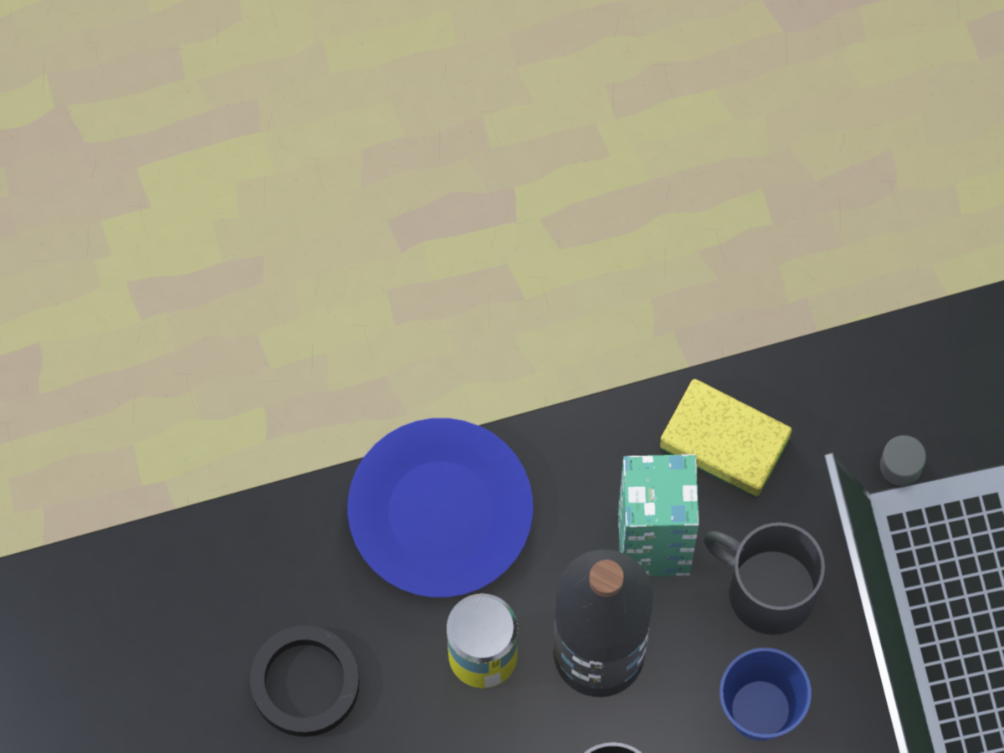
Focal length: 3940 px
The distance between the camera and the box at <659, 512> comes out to 3.61 m.
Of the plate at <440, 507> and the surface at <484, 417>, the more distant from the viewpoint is the surface at <484, 417>.
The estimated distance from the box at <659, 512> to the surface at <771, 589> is 0.23 m.
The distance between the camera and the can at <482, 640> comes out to 3.66 m.
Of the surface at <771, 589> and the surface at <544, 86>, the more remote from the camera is the surface at <544, 86>.
